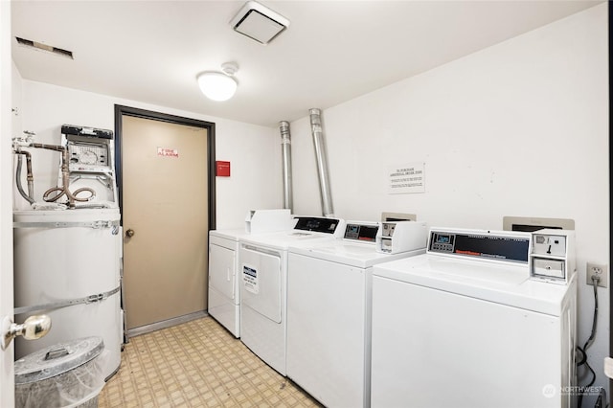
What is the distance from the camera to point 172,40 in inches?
66.3

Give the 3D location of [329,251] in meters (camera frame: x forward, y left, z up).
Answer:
(1.71, -0.14, -0.29)

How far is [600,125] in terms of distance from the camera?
1.41 m

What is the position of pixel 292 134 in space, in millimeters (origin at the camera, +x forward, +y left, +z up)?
(3406, 170, 849)

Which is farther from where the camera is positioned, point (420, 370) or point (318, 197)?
point (318, 197)

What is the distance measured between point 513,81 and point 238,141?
2642 mm

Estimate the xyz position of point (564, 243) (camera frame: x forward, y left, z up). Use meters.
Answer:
(1.17, -1.08, -0.17)

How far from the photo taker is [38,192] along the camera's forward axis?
86.5 inches

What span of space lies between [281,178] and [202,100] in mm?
1355

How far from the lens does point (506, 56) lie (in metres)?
1.72

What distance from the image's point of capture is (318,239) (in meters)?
2.22

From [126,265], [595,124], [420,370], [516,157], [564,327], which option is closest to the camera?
[564,327]

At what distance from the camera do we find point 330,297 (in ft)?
5.24

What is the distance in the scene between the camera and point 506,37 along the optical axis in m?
1.69

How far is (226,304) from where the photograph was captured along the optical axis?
2.68 m

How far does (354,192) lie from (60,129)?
253 centimetres

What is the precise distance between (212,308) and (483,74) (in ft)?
10.3

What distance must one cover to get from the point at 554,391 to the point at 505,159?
129cm

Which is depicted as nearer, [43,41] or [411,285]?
[411,285]

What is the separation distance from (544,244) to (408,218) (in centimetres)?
105

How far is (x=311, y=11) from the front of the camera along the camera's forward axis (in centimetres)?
145

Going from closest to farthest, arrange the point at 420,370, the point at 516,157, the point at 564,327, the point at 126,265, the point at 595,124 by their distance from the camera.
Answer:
1. the point at 564,327
2. the point at 420,370
3. the point at 595,124
4. the point at 516,157
5. the point at 126,265

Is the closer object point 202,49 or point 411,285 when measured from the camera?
point 411,285
